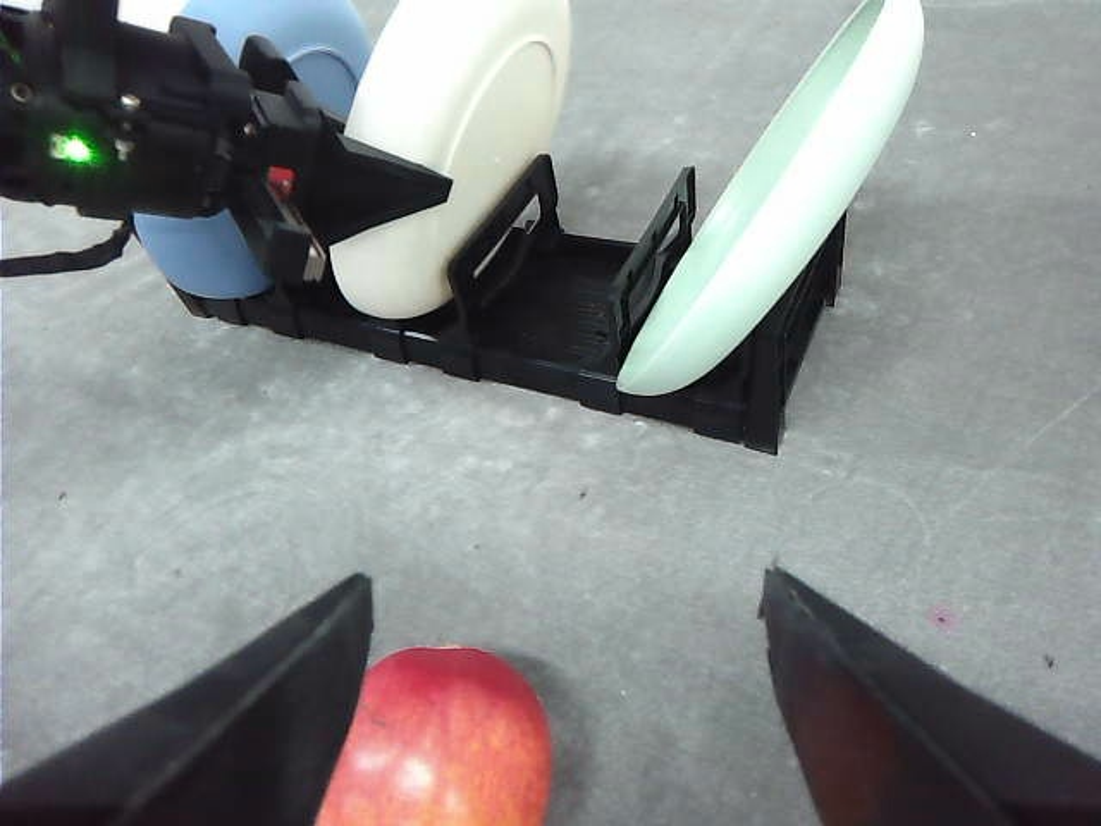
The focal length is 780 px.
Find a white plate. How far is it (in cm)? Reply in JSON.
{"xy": [460, 95], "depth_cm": 31.8}
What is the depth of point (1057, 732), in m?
0.27
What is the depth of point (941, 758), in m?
0.07
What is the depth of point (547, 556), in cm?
35.1
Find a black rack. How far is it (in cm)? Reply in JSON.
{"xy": [547, 310], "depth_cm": 45.2}
